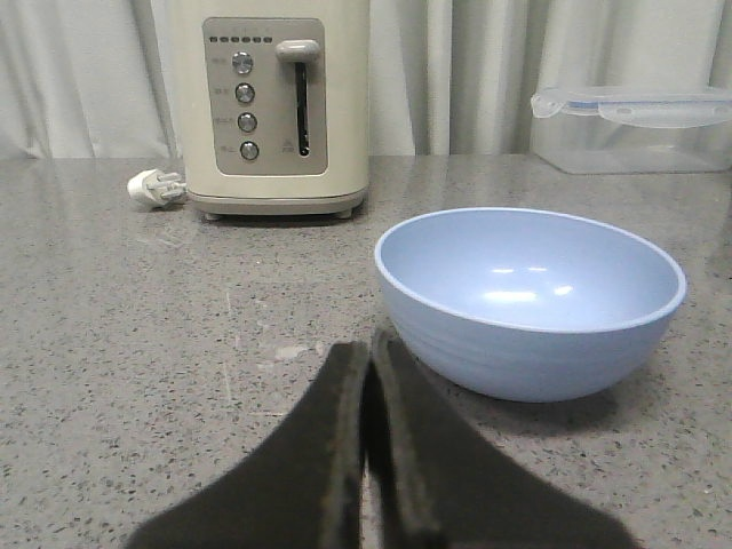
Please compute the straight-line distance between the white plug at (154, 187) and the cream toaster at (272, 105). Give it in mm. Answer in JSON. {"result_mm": 140}
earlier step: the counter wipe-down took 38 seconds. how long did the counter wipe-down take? 38 seconds
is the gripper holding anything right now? no, it doesn't look like it's holding anything.
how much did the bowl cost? can't tell from the photo
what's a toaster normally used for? toasting bread
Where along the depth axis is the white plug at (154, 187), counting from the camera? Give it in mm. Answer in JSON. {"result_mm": 474}
